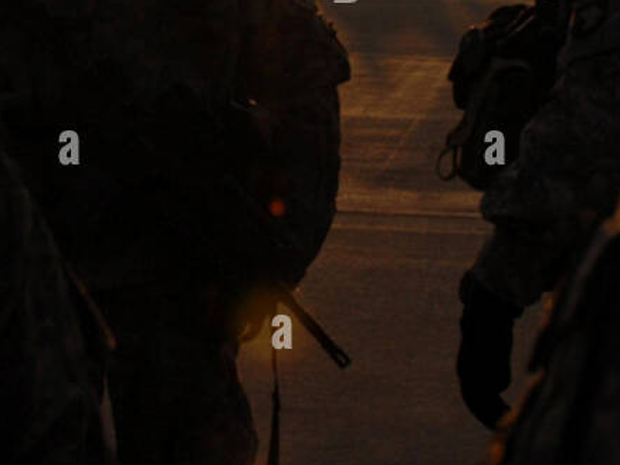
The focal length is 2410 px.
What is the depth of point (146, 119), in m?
4.05
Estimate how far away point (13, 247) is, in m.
2.60
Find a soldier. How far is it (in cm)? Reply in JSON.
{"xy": [153, 124], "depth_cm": 404.8}
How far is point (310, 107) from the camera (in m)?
4.24
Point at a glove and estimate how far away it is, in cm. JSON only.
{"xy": [485, 349], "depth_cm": 362.8}
